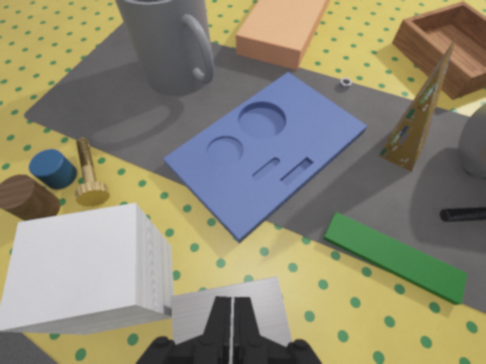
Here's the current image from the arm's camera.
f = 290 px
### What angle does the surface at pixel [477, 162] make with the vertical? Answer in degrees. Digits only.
0

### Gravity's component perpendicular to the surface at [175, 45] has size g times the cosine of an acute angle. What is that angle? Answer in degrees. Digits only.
90

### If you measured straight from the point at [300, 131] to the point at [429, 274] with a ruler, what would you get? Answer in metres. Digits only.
0.17

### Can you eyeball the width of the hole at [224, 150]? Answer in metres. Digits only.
0.04

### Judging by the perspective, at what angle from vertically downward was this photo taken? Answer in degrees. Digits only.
29

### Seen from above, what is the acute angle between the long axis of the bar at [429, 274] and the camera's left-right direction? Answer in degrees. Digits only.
29

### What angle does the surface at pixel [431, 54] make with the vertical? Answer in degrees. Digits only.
0

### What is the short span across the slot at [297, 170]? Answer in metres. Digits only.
0.01

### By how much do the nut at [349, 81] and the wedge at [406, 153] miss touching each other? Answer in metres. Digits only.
0.07

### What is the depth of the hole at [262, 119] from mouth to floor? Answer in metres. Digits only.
0.01

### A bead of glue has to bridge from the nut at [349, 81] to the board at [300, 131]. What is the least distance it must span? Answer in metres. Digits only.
0.04

